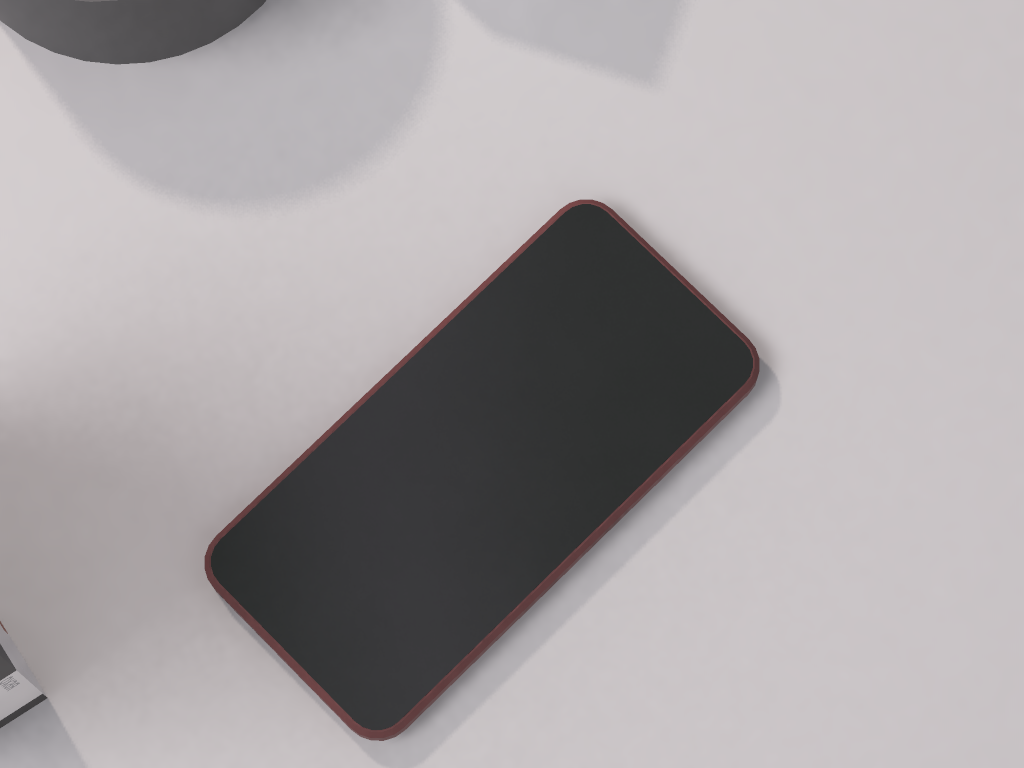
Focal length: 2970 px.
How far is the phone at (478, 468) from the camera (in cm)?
82.9
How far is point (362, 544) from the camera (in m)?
0.817
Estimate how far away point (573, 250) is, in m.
0.838
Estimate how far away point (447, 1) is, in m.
0.866
